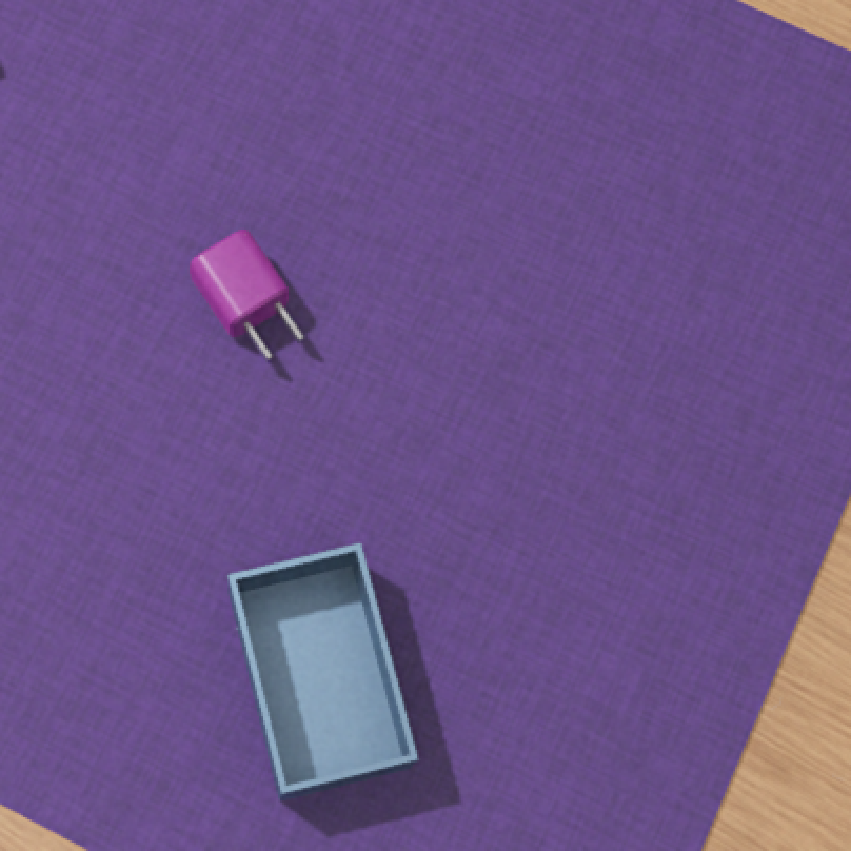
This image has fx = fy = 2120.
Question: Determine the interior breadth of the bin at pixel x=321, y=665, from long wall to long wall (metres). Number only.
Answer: 0.04

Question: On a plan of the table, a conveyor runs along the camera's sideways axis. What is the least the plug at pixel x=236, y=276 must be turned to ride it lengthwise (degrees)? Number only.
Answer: 56

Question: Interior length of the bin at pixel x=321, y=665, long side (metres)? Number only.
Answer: 0.07

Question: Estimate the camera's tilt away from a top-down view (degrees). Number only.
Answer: 16

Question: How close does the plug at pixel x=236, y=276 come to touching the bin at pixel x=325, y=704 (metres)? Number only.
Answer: 0.07

